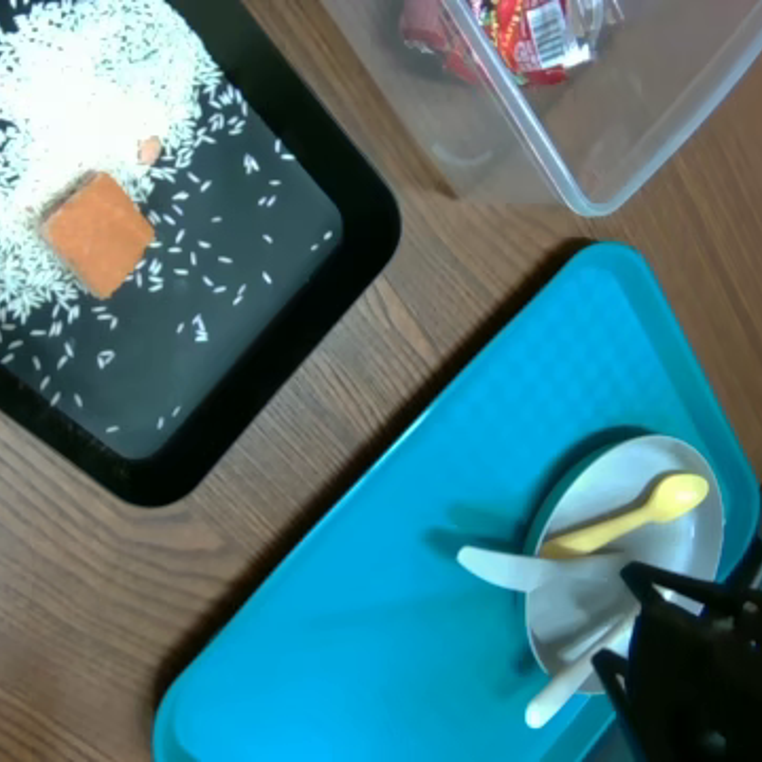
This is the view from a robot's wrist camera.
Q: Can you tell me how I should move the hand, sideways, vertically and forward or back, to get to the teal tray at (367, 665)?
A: 3.8 centimeters right, 26.4 centimeters down, 22.7 centimeters forward.
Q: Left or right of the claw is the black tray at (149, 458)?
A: Left.
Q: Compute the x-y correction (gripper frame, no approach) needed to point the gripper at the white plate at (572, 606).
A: 18.5 centimeters right, 27.5 centimeters down.
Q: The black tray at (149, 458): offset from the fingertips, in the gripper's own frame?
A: 7.6 centimeters left, 10.8 centimeters down, 21.4 centimeters forward.
